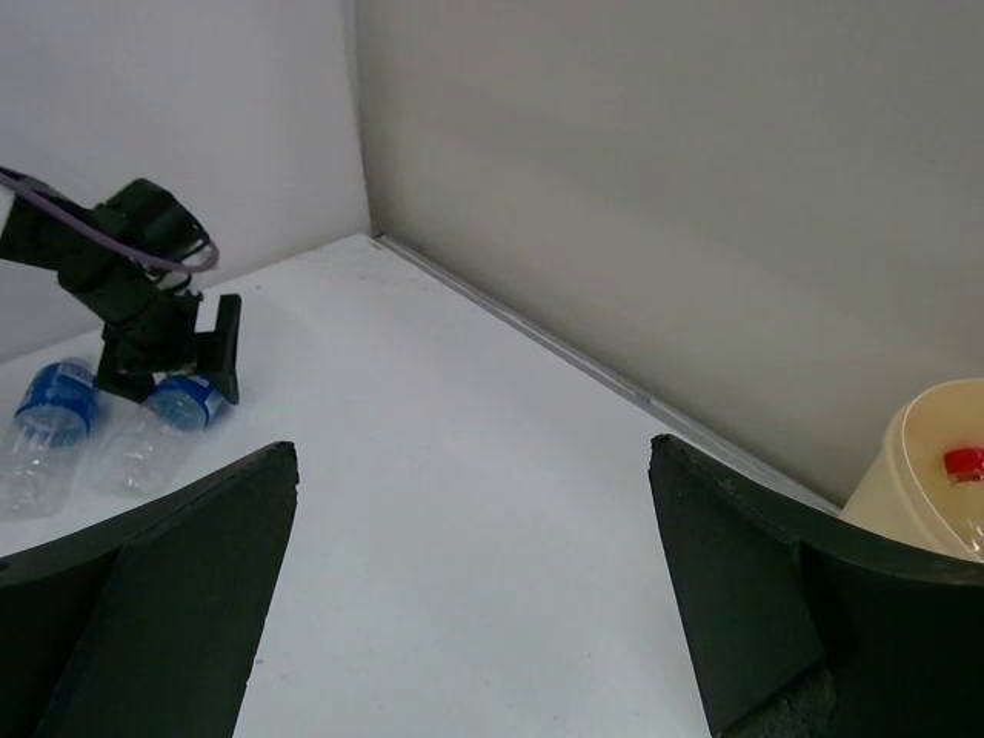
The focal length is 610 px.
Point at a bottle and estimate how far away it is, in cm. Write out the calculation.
Position in the image: (49, 429)
Edges: (19, 516), (73, 357)
Apparent span = √((73 − 19)² + (516 − 357)²) = 168 px
Physical span ≈ 17.3 cm
Distance from the camera = focal length × physical span ÷ apparent span = 610 × 17.3 ÷ 168 = 62.8 cm
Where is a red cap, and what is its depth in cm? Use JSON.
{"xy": [958, 457], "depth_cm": 45.7}
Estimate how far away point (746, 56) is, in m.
0.549
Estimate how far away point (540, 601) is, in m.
0.542
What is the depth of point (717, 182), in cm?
61.8
